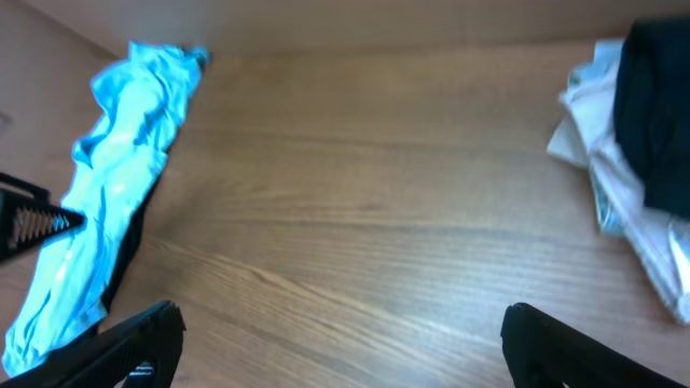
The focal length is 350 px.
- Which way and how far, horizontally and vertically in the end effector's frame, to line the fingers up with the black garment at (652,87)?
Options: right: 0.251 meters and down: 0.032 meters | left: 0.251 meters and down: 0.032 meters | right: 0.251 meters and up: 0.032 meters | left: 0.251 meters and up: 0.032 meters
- right: 0.251 meters and up: 0.032 meters
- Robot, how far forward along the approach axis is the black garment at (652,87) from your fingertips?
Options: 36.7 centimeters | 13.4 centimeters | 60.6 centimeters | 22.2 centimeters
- 22.2 centimeters
